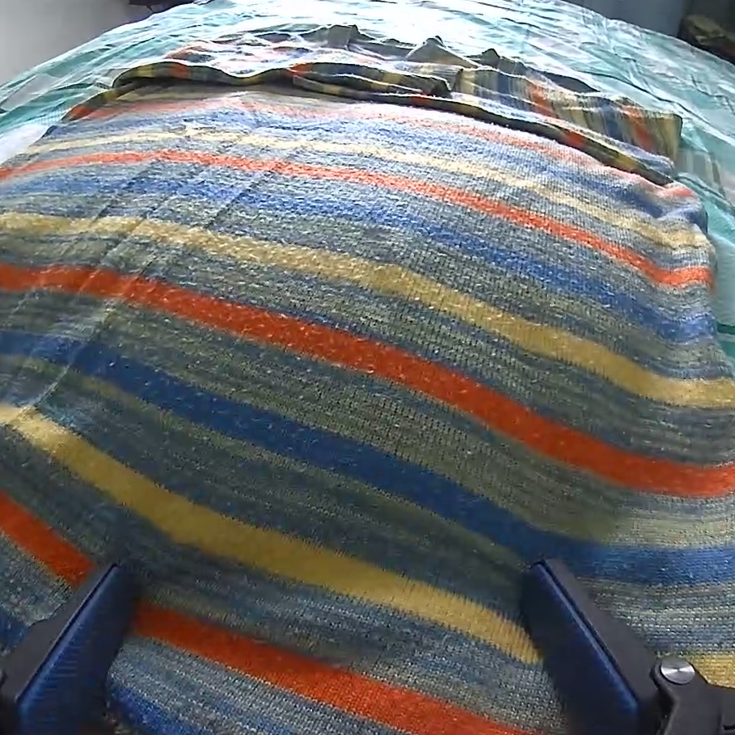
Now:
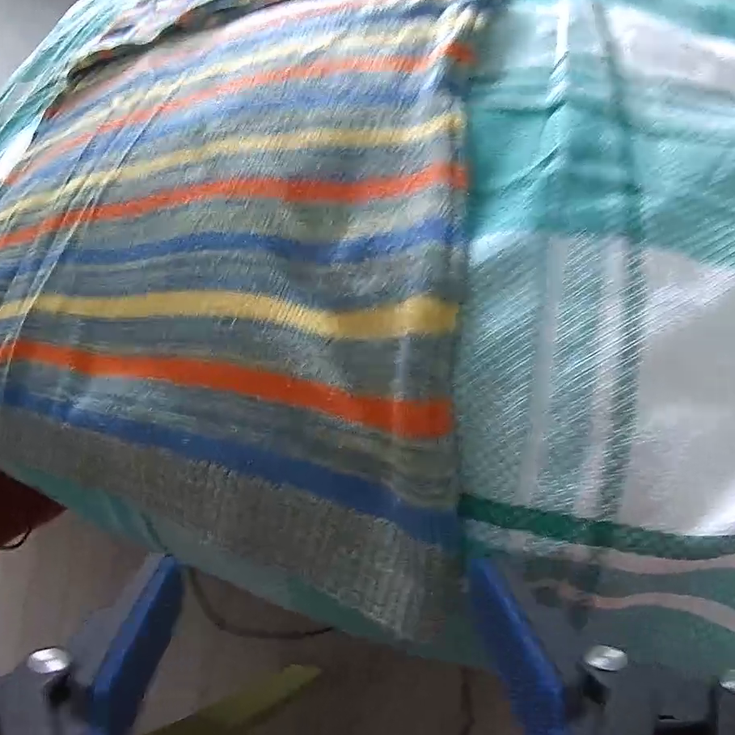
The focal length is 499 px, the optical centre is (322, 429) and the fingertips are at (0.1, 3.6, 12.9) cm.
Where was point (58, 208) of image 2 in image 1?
[81, 253]
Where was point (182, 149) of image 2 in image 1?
[339, 253]
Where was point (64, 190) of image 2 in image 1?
[93, 226]
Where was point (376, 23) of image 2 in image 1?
[588, 190]
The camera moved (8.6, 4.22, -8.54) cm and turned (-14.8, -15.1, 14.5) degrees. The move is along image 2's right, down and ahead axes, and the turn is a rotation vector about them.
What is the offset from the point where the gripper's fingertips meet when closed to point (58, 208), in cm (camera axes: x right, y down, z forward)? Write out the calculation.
In image 1: (81, 253)
Lens distortion: too large to triangulate
Estimated depth ≈ 23.5 cm
Right of the camera ≈ -15.1 cm
Down from the camera ≈ -12.6 cm
Offset = (right, down, depth) - fingertips = (-15.1, -12.6, 23.5) - (0.1, 3.6, 12.9) = (-15.2, -16.2, 10.6) cm
Between the fingers? no
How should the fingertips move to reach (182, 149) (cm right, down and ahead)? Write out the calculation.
In image 1: (339, 253)
Lens distortion: too large to triangulate
Estimated depth ≈ 20.2 cm
Right of the camera ≈ -6.6 cm
Down from the camera ≈ -13.2 cm
Offset = (right, down, depth) - fingertips = (-6.6, -13.2, 20.2) - (0.1, 3.6, 12.9) = (-6.7, -16.8, 7.3) cm
Between the fingers? no
